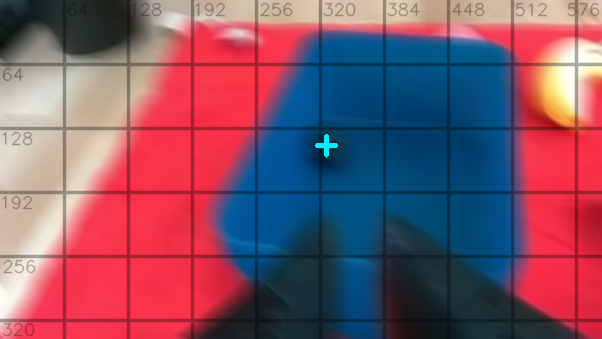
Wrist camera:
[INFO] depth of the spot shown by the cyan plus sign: 34.4 centimetres.
